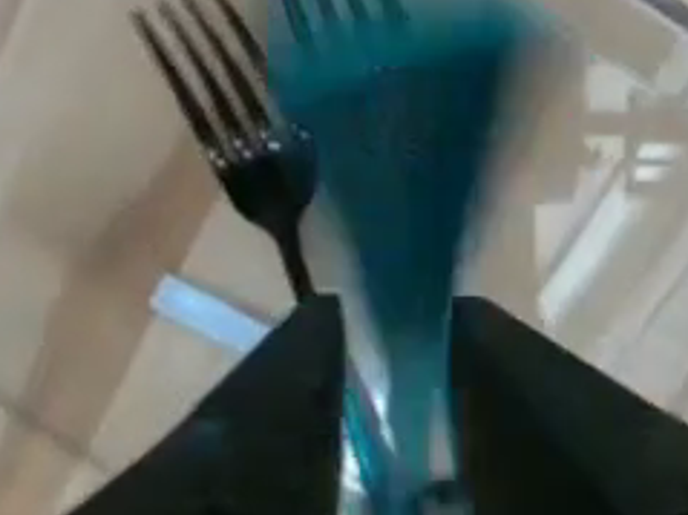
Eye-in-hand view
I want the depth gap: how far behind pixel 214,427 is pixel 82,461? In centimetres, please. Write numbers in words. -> Sixteen centimetres.
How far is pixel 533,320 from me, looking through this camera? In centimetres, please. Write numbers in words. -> Twenty centimetres.
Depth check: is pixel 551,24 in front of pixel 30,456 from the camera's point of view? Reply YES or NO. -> YES.
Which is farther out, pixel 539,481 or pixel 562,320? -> Pixel 562,320.
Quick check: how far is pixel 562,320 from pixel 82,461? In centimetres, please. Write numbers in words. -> Twelve centimetres.
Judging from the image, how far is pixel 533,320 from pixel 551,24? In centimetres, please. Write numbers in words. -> Six centimetres.
